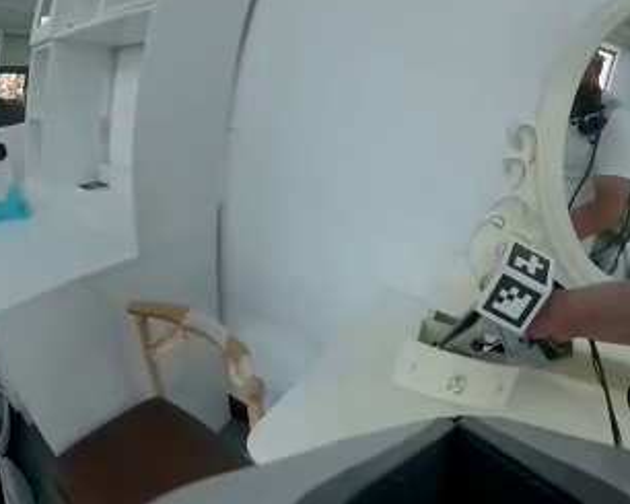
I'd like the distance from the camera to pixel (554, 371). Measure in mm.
Approx. 432 millimeters.
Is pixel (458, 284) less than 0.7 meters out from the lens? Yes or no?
Yes.
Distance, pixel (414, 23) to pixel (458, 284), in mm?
Approx. 529 millimeters.
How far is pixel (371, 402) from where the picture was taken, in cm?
Approx. 39 centimeters.
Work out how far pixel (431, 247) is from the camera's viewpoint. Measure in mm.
Approx. 612 millimeters.
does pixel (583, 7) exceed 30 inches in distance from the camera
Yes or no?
No.
